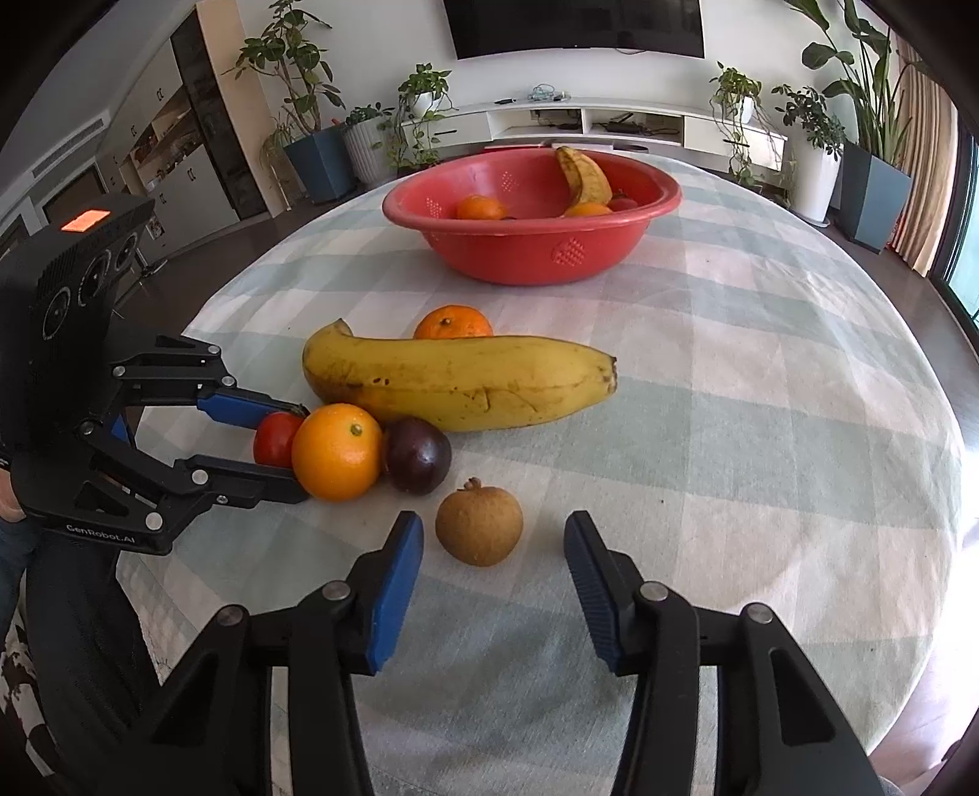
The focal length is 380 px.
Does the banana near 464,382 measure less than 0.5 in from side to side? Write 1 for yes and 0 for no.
0
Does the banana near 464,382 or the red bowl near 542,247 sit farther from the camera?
red bowl
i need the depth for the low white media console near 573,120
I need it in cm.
151.0
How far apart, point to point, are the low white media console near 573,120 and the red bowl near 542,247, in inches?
82.9
